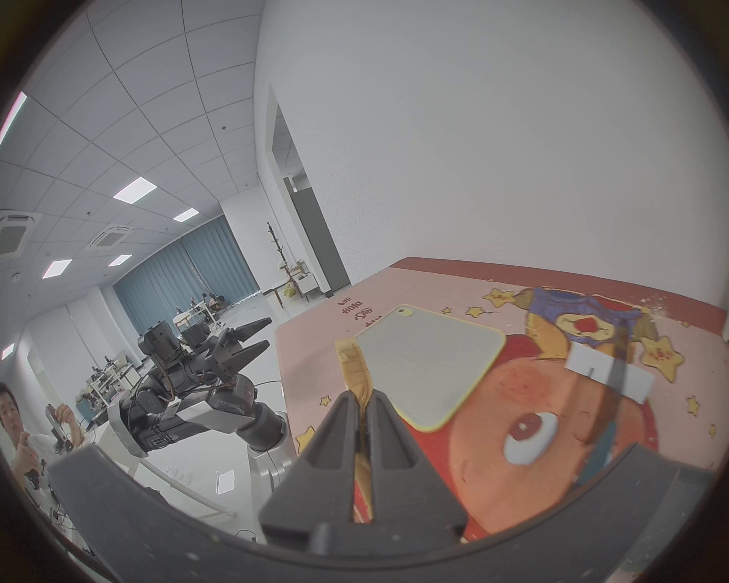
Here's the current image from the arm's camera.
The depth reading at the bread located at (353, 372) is 8.8 centimeters.
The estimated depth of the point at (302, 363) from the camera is 40.6 centimeters.
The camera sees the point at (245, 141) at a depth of 250.5 centimeters.
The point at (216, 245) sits 475.6 centimeters from the camera.
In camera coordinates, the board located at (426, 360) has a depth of 28.7 centimeters.
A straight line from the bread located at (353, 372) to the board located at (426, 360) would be 23.3 centimeters long.
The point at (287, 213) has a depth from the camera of 283.4 centimeters.
